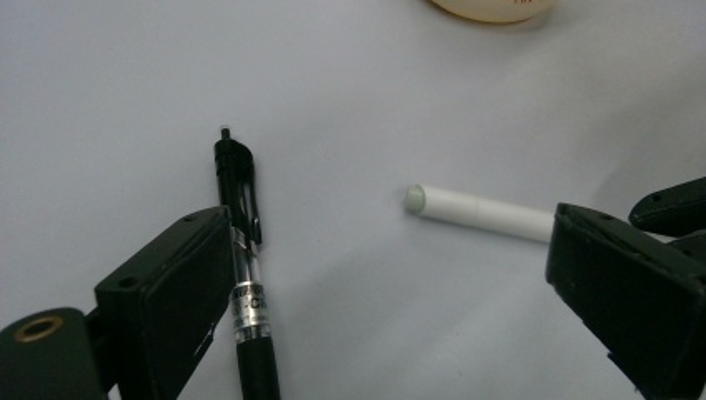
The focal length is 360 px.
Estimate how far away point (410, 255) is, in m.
0.15
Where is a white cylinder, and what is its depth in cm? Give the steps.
Pixel: (468, 210)
Endpoints: (476, 226), (482, 198)
Size in the image = √((482 − 476)² + (226 − 198)²) = 29 px
Physical size ≈ 1.2 cm
Depth = focal length × physical size / size in the image = 360 × 1.2 / 29 = 14.9 cm
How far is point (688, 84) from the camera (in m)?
0.21
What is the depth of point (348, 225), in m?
0.15
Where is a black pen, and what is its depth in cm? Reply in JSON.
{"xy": [258, 380], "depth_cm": 11.4}
